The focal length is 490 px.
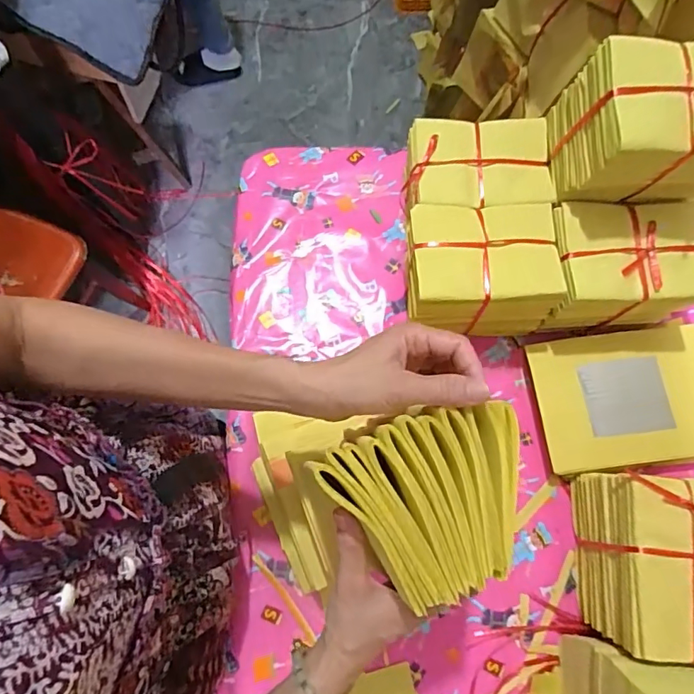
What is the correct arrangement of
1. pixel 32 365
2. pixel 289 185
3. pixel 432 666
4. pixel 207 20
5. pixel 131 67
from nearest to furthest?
pixel 32 365 < pixel 432 666 < pixel 289 185 < pixel 131 67 < pixel 207 20

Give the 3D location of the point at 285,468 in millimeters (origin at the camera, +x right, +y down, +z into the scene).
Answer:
(-67, 133, 550)

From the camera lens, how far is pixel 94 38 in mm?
950

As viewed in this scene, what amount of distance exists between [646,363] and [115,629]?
2.057 feet

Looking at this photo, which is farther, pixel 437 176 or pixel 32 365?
pixel 437 176

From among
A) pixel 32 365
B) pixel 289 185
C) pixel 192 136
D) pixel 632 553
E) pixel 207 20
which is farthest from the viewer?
pixel 192 136

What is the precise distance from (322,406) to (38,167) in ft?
3.705

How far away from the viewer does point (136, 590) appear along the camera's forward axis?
1.004ft

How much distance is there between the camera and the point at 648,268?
1.777ft

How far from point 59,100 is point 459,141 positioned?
3.702ft

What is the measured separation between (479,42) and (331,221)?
17.98 inches

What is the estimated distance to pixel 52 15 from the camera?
0.925 metres

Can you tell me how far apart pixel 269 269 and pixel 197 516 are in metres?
0.357

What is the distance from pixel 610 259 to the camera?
1.799 feet

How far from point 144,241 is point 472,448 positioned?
130.1cm

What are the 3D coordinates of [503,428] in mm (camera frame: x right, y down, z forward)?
(106, 54, 334)

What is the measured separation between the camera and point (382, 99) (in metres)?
1.601

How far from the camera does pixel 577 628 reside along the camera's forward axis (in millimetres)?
560

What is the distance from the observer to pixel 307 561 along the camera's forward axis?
521mm

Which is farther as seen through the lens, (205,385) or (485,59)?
(485,59)

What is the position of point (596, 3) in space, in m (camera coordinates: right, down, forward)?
(0.325, -0.447, 0.626)

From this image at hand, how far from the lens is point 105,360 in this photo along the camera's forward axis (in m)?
0.347

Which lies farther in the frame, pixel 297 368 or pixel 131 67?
pixel 131 67
